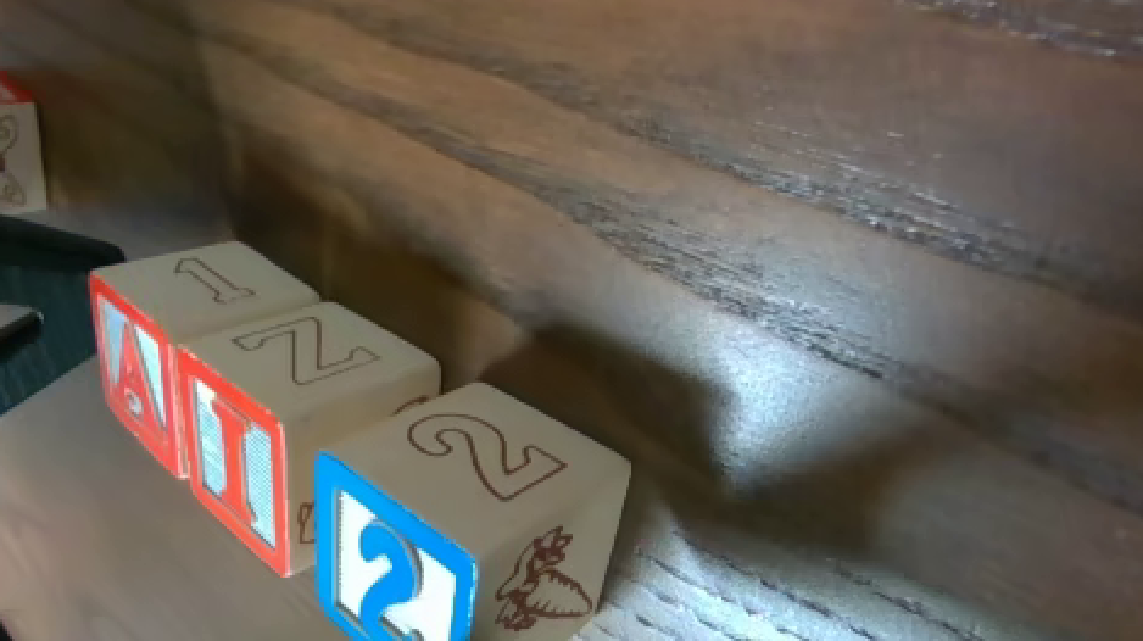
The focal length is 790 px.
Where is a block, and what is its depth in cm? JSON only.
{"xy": [471, 495], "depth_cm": 9.3}
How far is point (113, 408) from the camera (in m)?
0.15
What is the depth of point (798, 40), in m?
0.07
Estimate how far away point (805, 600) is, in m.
0.09
